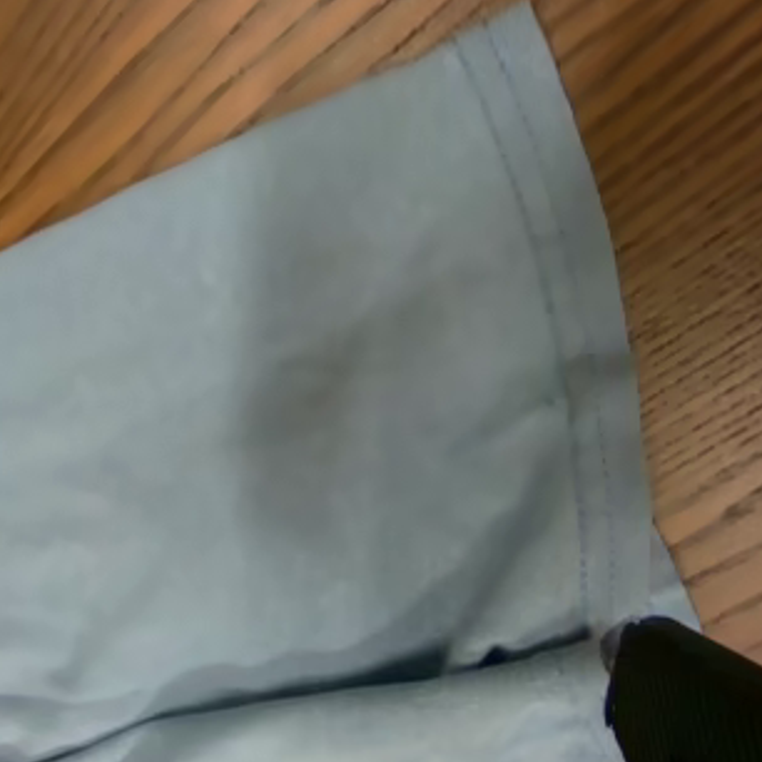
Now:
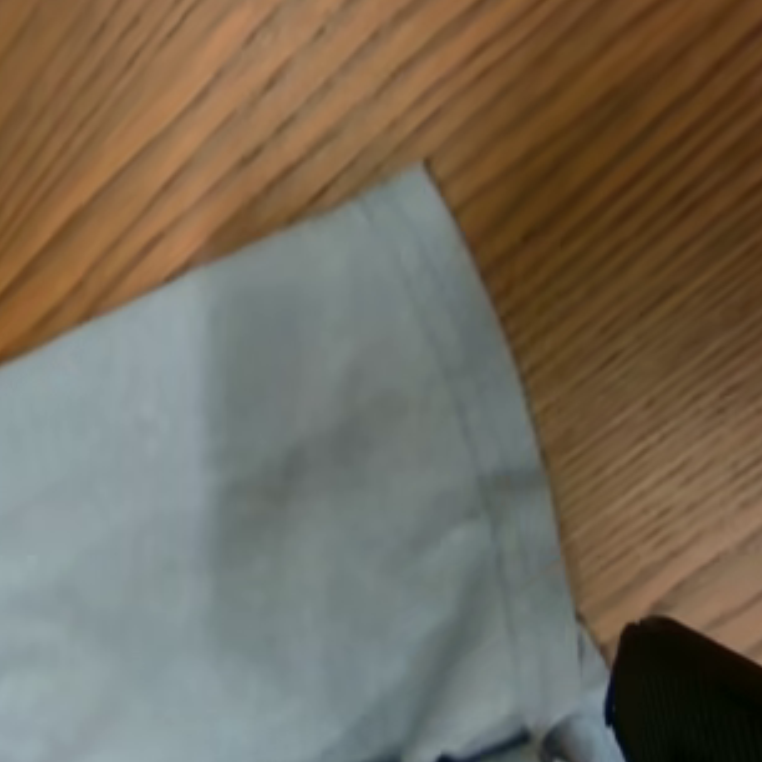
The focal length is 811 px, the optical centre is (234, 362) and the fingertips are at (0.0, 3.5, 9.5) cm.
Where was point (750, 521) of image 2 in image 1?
out of view
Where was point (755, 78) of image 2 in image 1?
out of view
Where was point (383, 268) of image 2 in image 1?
[473, 124]
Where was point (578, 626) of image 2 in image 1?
[652, 524]
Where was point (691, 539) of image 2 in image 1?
out of view
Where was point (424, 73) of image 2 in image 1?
out of view
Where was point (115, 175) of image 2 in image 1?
[181, 14]
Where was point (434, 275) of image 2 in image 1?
[530, 132]
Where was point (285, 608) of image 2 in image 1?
[339, 490]
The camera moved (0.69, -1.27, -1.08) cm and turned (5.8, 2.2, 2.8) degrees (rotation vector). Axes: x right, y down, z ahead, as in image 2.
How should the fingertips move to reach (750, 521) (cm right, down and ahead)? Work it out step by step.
In image 1: out of view, so can't triangulate
Depth by eye ≈ 18.5 cm
Right of the camera = (x - centre x) × depth / focal length = (750 - 234) × 18.5 / 811 = 11.8 cm
Down from the camera = (y - centre y) × depth / focal length = (521 - 362) × 18.5 / 811 = 3.6 cm
From the fingertips = (right, down, depth) - fingertips = (11.8, 3.6, 18.5) - (0.0, 3.5, 9.5) = (11.8, 0.1, 9.0) cm
Between the fingers? no
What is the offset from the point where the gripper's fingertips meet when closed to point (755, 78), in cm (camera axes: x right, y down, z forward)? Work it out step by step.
In image 1: out of view, so can't triangulate
Depth by eye ≈ 15.8 cm
Right of the camera ≈ 10.3 cm
Down from the camera ≈ -5.6 cm
From the fingertips = (right, down, depth) - fingertips = (10.3, -5.6, 15.8) - (0.0, 3.5, 9.5) = (10.3, -9.1, 6.3) cm
Between the fingers? no
